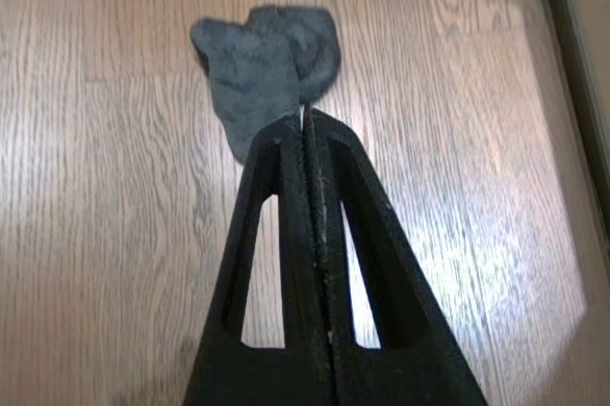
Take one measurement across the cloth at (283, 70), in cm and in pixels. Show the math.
Actual size ~ 14.0 cm
Edge pixels: (211, 95), (340, 52)
Apparent size = sqrt((340 - 211)**2 + (95 - 52)**2) = 136 px
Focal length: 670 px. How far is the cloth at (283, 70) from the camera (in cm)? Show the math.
Distance from the camera = focal length * actual size / apparent size = 670 * 14.0 / 136 = 69.0 cm
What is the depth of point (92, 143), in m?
0.706
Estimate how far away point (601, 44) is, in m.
0.614
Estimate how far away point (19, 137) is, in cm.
71.5
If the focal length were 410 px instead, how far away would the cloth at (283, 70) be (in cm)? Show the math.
Distance from the camera = focal length * actual size / apparent size = 410 * 14.0 / 136 = 42.2 cm
